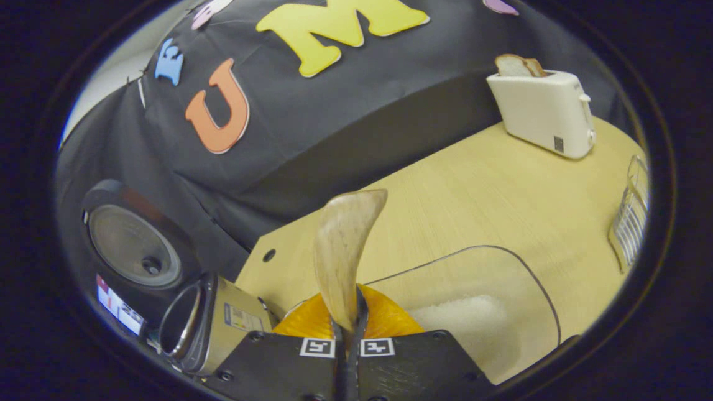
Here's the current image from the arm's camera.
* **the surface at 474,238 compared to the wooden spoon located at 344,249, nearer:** the wooden spoon located at 344,249
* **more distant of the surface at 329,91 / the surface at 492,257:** the surface at 329,91
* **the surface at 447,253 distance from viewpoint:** 26.6 centimetres
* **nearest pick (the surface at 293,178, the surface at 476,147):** the surface at 476,147
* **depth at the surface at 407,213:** 39.4 centimetres
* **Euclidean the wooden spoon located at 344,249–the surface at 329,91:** 51.4 centimetres
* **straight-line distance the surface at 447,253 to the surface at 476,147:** 33.1 centimetres
